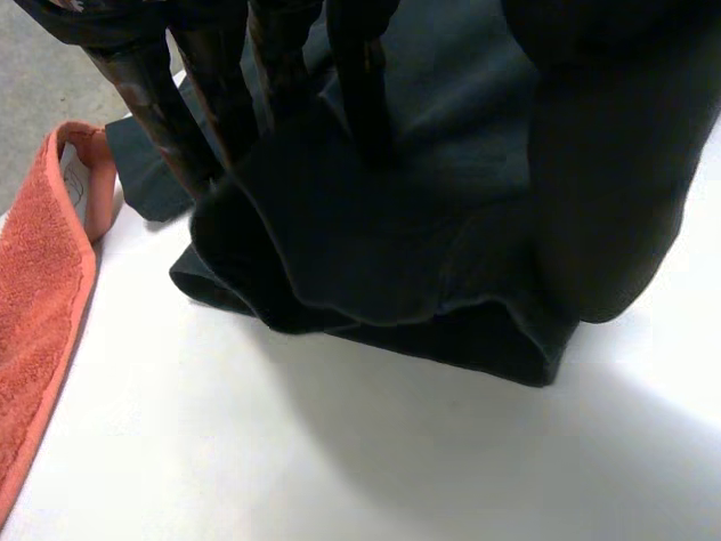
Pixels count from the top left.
**Report the point-to-point distance between the spot at pixel (50, 314) and the spot at pixel (64, 405). Measure in inches.**
about 2.6 inches

**If you stretched a string from the spot at pixel (115, 468) straight to the spot at pixel (7, 419), how long would it be (inches)?**
about 2.9 inches

**Where along the depth axis is the spot at pixel (118, 435), counting from the camera (inches)?**
about 6.8 inches

**the depth at the spot at pixel (7, 419) (inches)?**
about 7.8 inches

**Is it more than 3 inches from the camera to the spot at pixel (64, 405)? Yes or no?**
yes

**In terms of distance from the camera, by what margin does the spot at pixel (50, 401) exceed the spot at pixel (115, 468) (inches)?**
about 1.4 inches

